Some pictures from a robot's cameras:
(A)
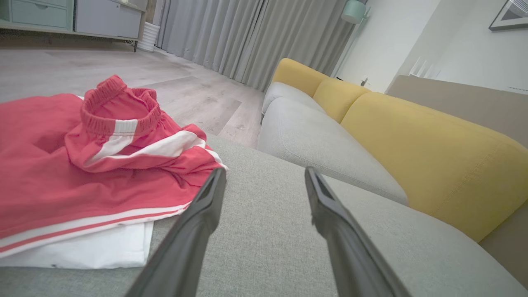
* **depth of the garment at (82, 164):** 0.17 m.
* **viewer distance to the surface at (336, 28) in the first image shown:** 3.21 m.
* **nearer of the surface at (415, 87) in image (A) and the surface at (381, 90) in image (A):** The surface at (415, 87) in image (A).
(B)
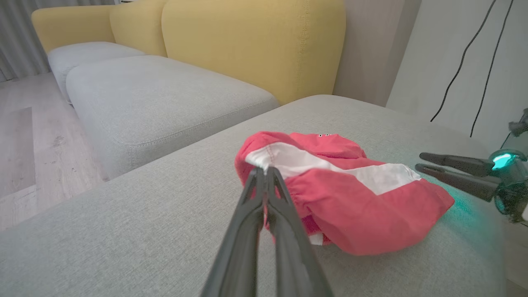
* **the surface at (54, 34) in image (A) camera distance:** 1.74 m.
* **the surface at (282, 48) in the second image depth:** 0.71 m.
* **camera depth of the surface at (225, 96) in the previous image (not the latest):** 2.30 m.
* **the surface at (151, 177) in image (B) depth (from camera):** 0.31 m.
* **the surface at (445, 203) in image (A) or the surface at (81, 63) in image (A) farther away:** The surface at (81, 63) in image (A).
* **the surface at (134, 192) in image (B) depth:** 0.28 m.
